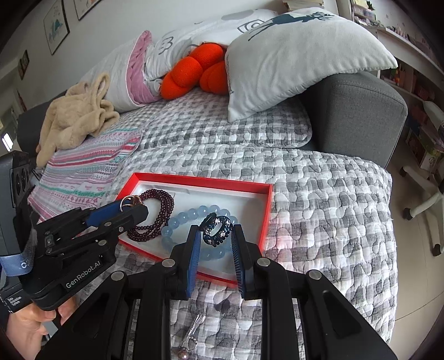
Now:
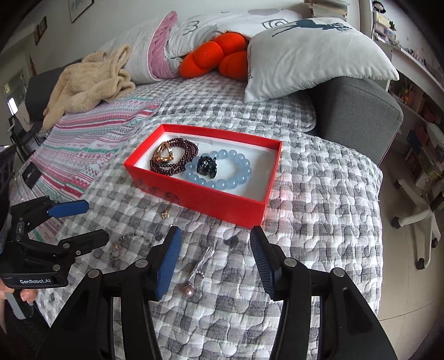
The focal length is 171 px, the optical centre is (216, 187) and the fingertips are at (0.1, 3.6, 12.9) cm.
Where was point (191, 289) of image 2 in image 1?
[186, 353]
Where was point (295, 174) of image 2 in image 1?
[293, 211]
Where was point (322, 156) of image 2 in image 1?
[324, 178]
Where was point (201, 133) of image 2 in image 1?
[177, 181]
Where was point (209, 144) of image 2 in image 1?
[187, 194]
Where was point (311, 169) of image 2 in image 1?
[312, 200]
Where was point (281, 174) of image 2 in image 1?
[277, 214]
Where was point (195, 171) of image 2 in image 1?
[173, 236]
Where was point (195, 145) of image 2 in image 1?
[171, 197]
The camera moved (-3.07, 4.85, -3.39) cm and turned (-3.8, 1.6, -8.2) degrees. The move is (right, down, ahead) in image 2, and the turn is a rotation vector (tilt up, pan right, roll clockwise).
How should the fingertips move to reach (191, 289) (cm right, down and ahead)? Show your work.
In image 1: (186, 353)
Lens distortion: too large to triangulate
Depth ≈ 14.6 cm
Right of the camera ≈ -2.5 cm
Down from the camera ≈ 10.2 cm
Offset = (right, down, depth) − fingertips = (-2.5, 10.2, 14.6) − (0.1, 3.6, 12.9) = (-2.6, 6.6, 1.7) cm
Between the fingers? no
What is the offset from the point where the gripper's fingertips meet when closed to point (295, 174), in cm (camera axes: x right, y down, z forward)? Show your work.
In image 1: (293, 211)
Lens distortion: too large to triangulate
Depth ≈ 23.1 cm
Right of the camera ≈ 11.4 cm
Down from the camera ≈ -1.9 cm
Offset = (right, down, depth) − fingertips = (11.4, -1.9, 23.1) − (0.1, 3.6, 12.9) = (11.3, -5.5, 10.2) cm
Between the fingers? no
